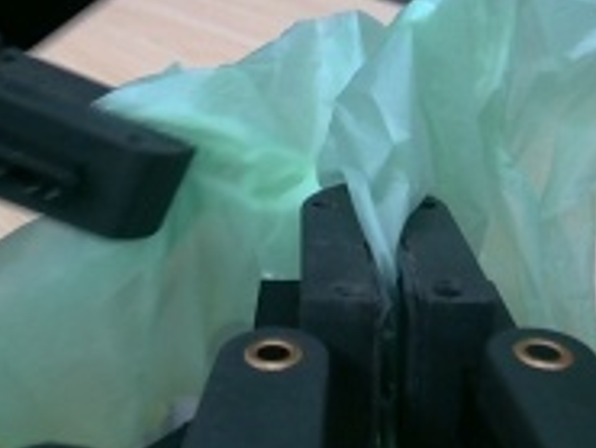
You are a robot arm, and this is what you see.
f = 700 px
Could you estimate how far the bag at column 529, row 98 is from the camera?
A. 5 inches
B. 3 inches
A
Find the distance between the bag at column 529, row 98 and point column 404, row 211.
A. 4 inches
B. 2 inches
C. 3 inches
D. 6 inches
B
Quick check: how far is point column 220, row 43 from point column 272, row 398?
A. 37 inches
B. 19 inches
B
Is it point column 484, row 49 or point column 355, row 359 that's closer to the camera?
A. point column 484, row 49
B. point column 355, row 359
B
Which is the more faraway one, point column 404, row 211 or point column 220, row 43?
A. point column 220, row 43
B. point column 404, row 211
A
How far does the camera sit from point column 500, row 124?
A. 3 inches
B. 1 inch
C. 5 inches
C
So how far away from us is point column 278, row 104 in this picture?
A. 10 inches
B. 6 inches
C. 17 inches
B
Quick sanity check: point column 272, row 398 more than 5 inches out from the camera?
A. Yes
B. No
B
